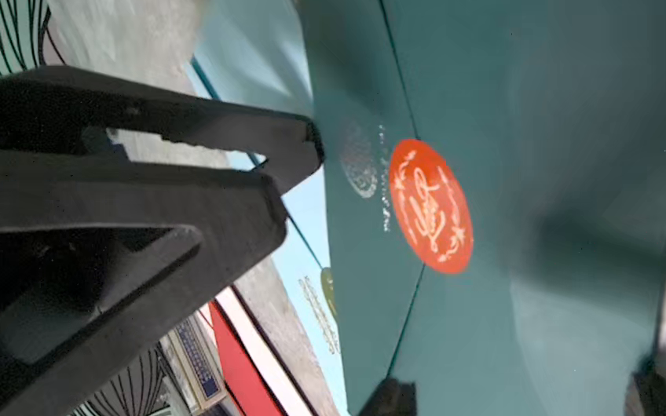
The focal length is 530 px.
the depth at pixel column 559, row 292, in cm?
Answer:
Relative to the camera, pixel column 559, row 292 sits at a depth of 9.9 cm.
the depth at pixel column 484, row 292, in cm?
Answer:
Relative to the camera, pixel column 484, row 292 sits at a depth of 12.2 cm.
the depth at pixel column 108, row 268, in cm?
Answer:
Relative to the camera, pixel column 108, row 268 sits at a depth of 15.2 cm.
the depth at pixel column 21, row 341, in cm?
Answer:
Relative to the camera, pixel column 21, row 341 sits at a depth of 15.1 cm.
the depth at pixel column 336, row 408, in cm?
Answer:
Relative to the camera, pixel column 336, row 408 sits at a depth of 25.1 cm.
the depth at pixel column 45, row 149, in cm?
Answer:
Relative to the camera, pixel column 45, row 149 sits at a depth of 18.5 cm.
